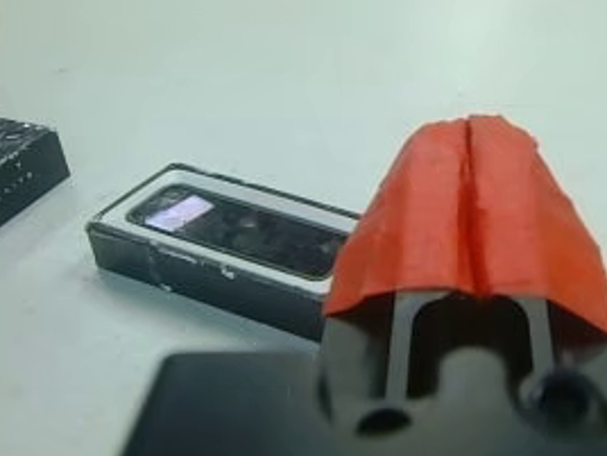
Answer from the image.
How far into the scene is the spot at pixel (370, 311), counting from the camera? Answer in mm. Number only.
76
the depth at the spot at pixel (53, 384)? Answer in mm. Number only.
250
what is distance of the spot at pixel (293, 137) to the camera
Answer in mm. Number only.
367
